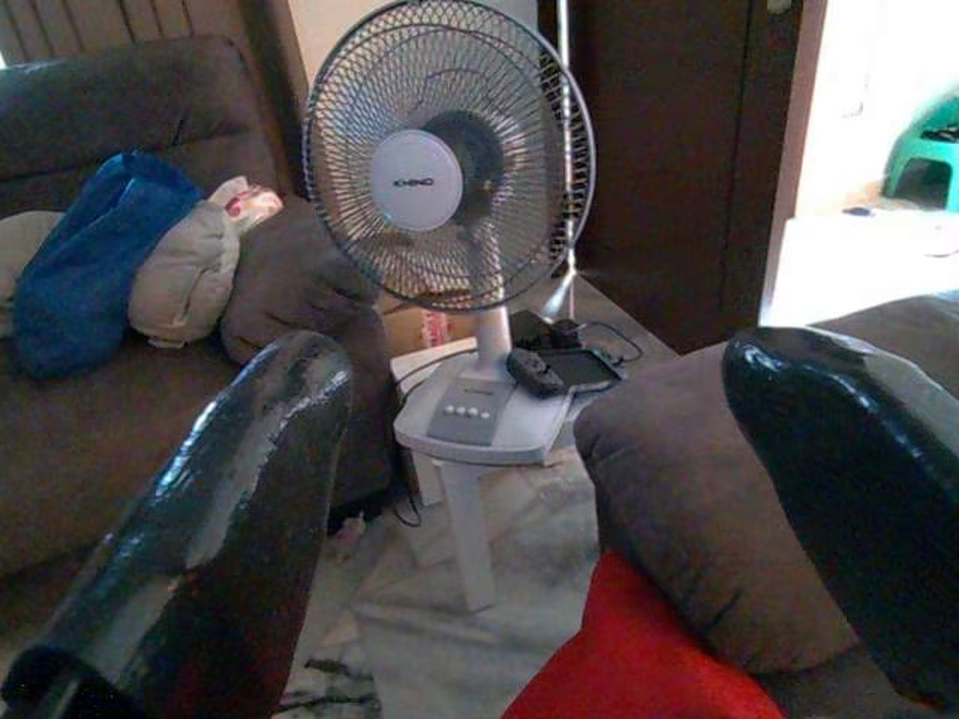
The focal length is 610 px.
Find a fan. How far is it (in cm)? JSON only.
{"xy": [447, 134], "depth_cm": 66.1}
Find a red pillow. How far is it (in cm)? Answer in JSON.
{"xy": [634, 662], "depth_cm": 47.2}
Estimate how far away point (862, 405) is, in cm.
7.1
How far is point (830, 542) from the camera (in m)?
0.081
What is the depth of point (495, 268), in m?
0.724
